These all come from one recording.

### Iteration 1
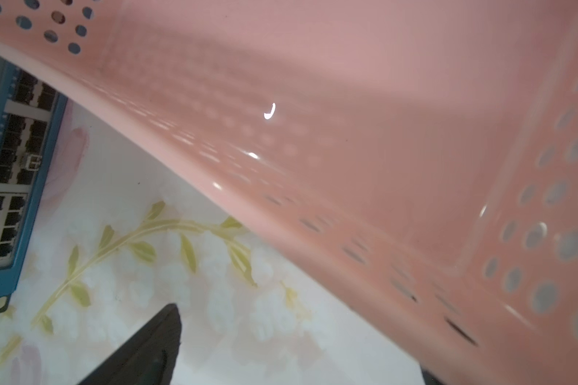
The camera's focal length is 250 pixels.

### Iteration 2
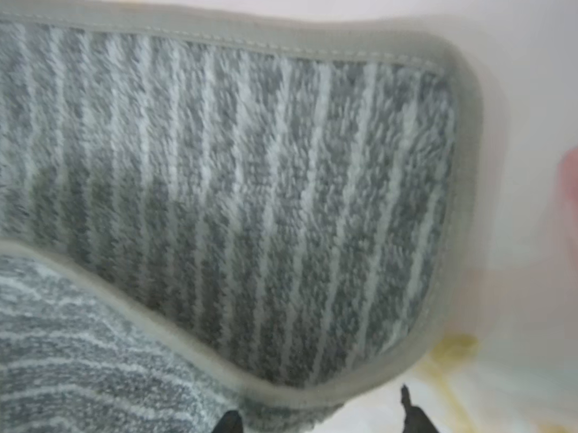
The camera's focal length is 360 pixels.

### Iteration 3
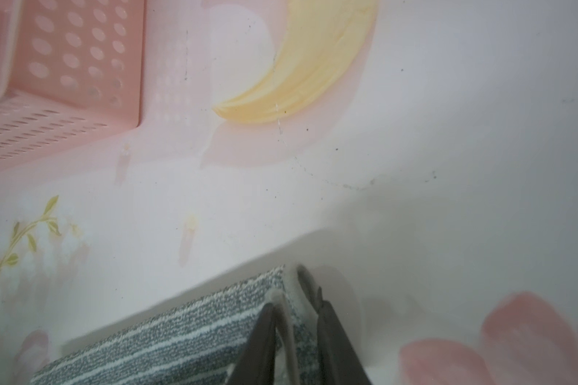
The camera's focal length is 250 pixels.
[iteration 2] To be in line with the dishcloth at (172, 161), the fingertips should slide 2 inches to the left.
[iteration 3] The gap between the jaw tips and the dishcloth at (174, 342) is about 4 inches.
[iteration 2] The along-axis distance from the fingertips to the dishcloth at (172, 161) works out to 2 inches.
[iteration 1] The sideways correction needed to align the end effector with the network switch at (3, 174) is 10 inches to the left.
